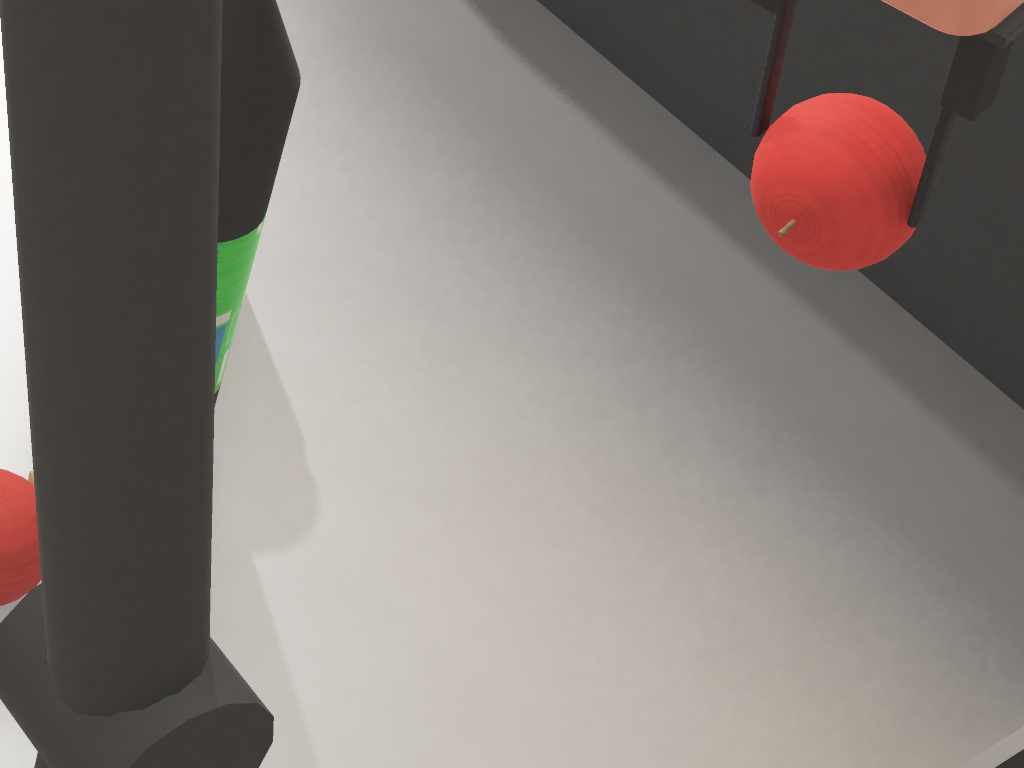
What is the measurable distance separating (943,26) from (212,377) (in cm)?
30.1

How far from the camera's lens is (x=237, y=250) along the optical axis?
109.5 centimetres

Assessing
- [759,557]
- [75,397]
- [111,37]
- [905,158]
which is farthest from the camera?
[759,557]

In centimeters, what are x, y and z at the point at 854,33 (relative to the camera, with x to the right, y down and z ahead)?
(23.0, -23.5, 147.1)

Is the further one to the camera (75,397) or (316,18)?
(316,18)

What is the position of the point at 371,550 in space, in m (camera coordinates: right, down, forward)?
(-0.075, 0.089, 1.175)

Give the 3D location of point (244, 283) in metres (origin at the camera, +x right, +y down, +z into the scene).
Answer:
(-0.138, -0.052, 1.127)

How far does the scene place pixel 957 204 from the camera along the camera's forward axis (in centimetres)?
144.7

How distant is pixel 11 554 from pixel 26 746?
0.296 feet

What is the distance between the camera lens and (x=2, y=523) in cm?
103.1

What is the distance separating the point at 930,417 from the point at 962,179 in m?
0.160

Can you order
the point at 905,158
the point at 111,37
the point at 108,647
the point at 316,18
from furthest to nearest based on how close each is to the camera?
the point at 316,18 → the point at 905,158 → the point at 108,647 → the point at 111,37

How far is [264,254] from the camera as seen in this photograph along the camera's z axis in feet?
4.411

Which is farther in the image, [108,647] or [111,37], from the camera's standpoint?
[108,647]

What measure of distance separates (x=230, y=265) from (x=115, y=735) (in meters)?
0.369

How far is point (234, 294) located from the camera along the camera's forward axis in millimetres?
1121

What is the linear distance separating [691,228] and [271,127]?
20.13 inches

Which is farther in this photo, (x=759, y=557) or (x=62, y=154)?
(x=759, y=557)

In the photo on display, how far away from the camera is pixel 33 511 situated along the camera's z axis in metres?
1.044

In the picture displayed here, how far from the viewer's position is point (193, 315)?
0.651m

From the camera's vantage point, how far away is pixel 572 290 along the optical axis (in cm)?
140.8

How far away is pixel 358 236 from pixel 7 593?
420 millimetres

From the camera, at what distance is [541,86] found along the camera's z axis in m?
1.589
